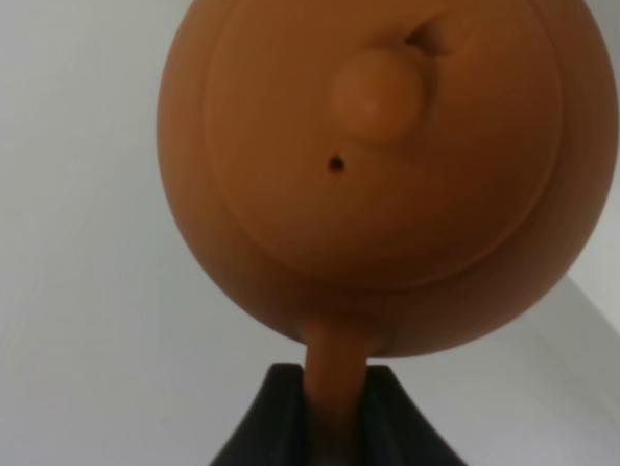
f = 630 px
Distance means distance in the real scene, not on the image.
| pixel (x=598, y=377) / pixel (x=54, y=103) distance | 29.0 centimeters |
| range offset pixel (x=598, y=377) behind pixel (x=333, y=423) | 19.3 centimeters |
| pixel (x=452, y=415) camera distance | 30.1 centimeters |
| pixel (x=47, y=347) observed depth | 32.8 centimeters |
| distance from camera to pixel (x=254, y=350) | 33.5 centimeters |
| pixel (x=180, y=425) z-depth | 34.4 centimeters |
| pixel (x=54, y=103) z distance from camera | 31.9 centimeters |
